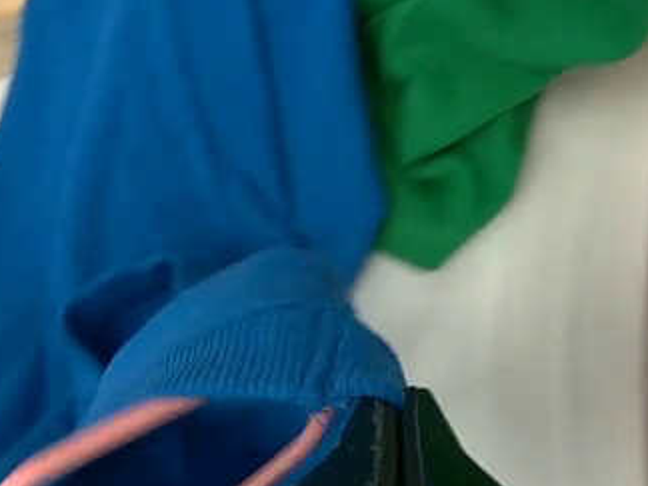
<question>What depth would a depth sensor at the camera report for the surface at (169, 165)? Use centimetres. Roughly is fine. Spell it out.</question>
<answer>thirty-two centimetres</answer>
<question>In three-dimensional space, how far apart are the surface at (365, 405) and the surface at (41, 225)? Use centimetres. Roughly is fine. Spell it out.</question>
<answer>twenty-four centimetres</answer>
<question>Depth of the surface at (633, 93) from the viewer? Use centimetres. Roughly is fine. Spell it out.</question>
<answer>twenty-nine centimetres</answer>
